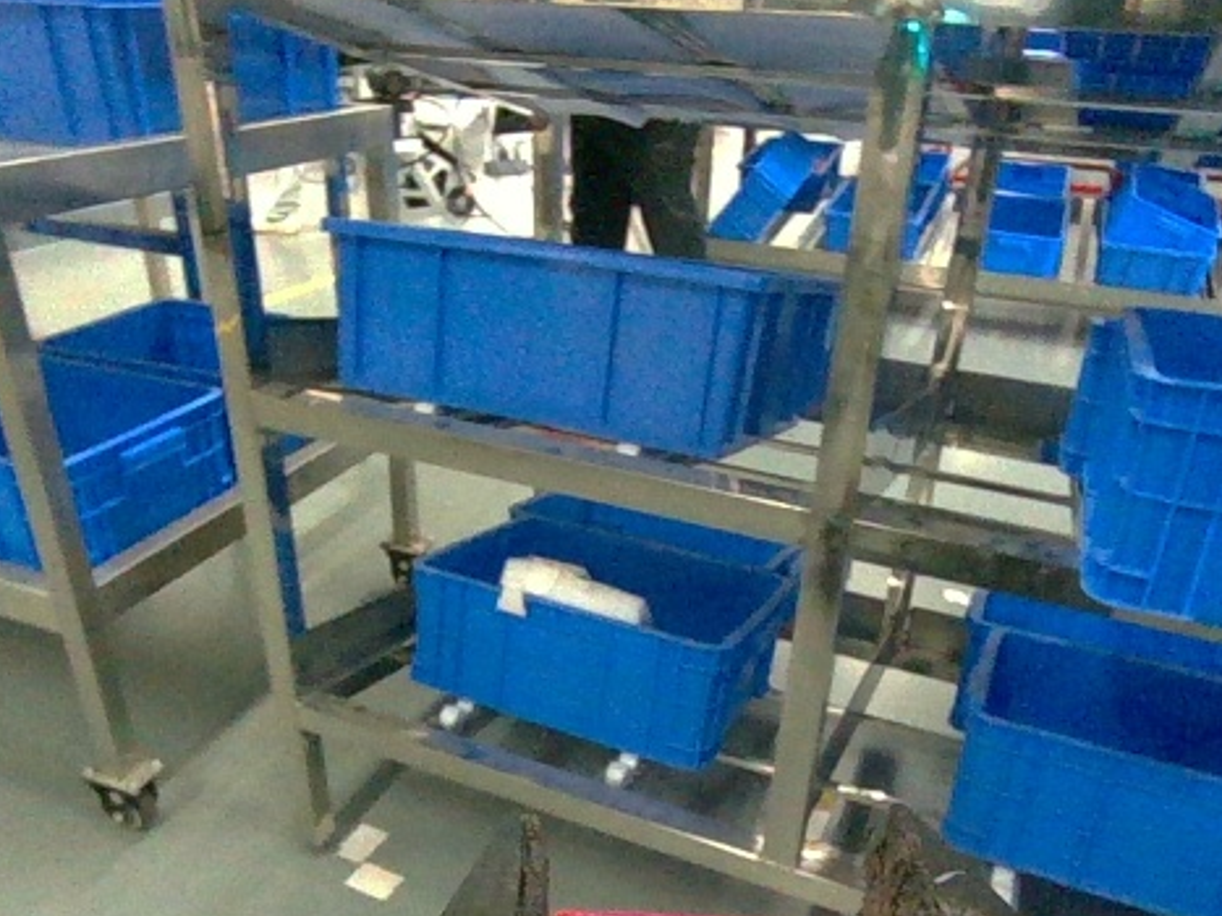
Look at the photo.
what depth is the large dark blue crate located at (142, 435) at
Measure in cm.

Estimated at 141 cm.

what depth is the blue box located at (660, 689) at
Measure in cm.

Estimated at 123 cm.

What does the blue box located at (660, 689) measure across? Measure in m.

My estimate is 0.46 m.

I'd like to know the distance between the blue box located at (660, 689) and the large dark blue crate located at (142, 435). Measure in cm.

Just about 78 cm.

